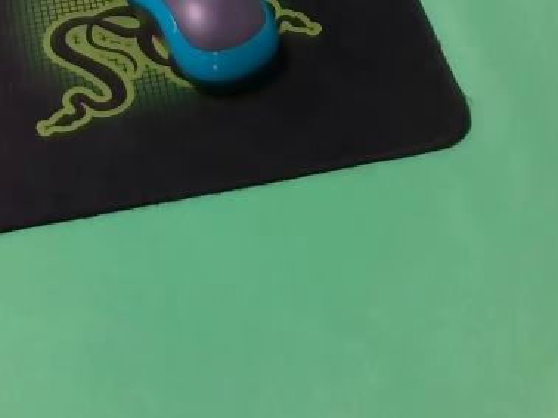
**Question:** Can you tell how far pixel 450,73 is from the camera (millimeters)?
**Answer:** Around 448 millimeters.

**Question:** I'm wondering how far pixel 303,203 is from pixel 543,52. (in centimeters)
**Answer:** Close to 15.3 centimeters.

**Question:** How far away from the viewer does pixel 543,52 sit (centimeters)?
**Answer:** Estimated at 45.9 centimeters.

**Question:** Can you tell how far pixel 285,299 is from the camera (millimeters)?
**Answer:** The camera is 382 millimeters from pixel 285,299.

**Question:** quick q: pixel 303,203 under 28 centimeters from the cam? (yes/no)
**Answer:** no

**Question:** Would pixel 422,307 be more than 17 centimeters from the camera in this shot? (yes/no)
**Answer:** yes

